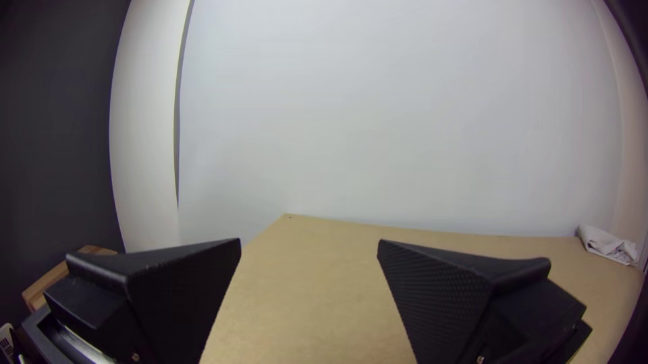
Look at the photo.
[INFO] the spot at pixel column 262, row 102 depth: 57cm.
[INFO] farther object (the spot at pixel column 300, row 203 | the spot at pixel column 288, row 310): The spot at pixel column 300, row 203.
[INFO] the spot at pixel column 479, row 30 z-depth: 38cm.
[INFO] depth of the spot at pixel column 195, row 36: 57cm.
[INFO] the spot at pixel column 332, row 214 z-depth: 59cm.
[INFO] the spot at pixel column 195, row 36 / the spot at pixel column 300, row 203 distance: 63cm.
